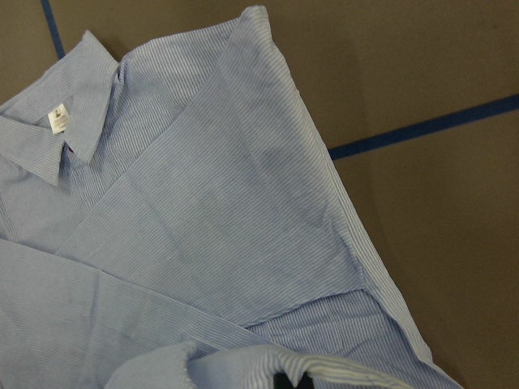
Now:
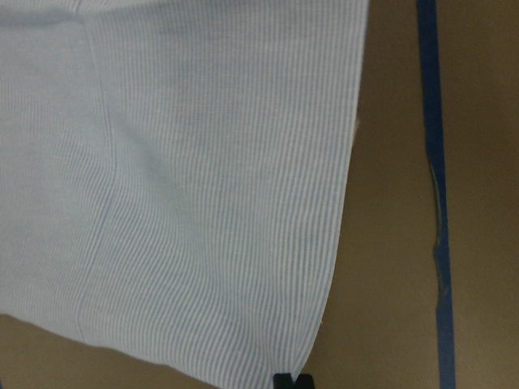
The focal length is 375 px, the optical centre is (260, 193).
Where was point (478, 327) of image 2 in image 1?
out of view
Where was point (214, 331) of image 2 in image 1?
out of view
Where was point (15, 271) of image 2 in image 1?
out of view
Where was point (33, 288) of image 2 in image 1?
out of view
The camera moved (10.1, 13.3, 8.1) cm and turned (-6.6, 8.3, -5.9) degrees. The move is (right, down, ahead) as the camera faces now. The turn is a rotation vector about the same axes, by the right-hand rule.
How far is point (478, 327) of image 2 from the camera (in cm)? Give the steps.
Same point in image 1: out of view, so can't triangulate
Estimated depth ≈ 23.2 cm
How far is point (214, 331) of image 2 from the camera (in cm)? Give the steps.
Same point in image 1: out of view, so can't triangulate
Estimated depth ≈ 21.8 cm
